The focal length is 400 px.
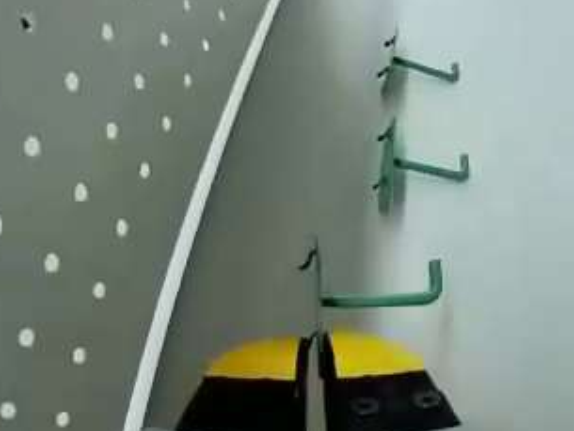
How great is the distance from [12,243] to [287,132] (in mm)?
151

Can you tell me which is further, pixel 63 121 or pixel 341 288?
pixel 341 288

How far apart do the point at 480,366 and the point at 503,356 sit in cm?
1.0

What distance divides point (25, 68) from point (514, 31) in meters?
0.266

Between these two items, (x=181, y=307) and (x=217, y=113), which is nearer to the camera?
(x=181, y=307)

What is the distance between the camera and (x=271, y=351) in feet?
0.333

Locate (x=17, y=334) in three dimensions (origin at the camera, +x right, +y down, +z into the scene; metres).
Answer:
(-0.081, 0.039, 0.097)

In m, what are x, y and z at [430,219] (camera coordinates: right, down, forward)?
(0.064, 0.003, 0.171)

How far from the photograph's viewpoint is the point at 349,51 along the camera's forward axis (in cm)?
23.0

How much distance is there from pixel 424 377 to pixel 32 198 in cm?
11.4

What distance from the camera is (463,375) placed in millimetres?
138

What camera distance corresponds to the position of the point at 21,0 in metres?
0.082

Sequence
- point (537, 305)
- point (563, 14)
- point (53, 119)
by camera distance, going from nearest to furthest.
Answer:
point (53, 119)
point (537, 305)
point (563, 14)

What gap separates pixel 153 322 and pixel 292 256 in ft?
0.230

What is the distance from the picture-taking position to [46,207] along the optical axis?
4.21 inches

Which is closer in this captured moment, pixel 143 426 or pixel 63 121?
pixel 63 121

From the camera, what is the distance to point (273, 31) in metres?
0.256

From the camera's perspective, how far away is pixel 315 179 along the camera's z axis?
0.194 metres

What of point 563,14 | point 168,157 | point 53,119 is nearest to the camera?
point 53,119

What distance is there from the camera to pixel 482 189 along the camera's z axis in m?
0.170

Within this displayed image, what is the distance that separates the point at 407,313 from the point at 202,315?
0.089 meters

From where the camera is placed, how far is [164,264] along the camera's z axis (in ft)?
0.573

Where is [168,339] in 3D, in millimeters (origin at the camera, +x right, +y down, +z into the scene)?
(-54, 59, 173)
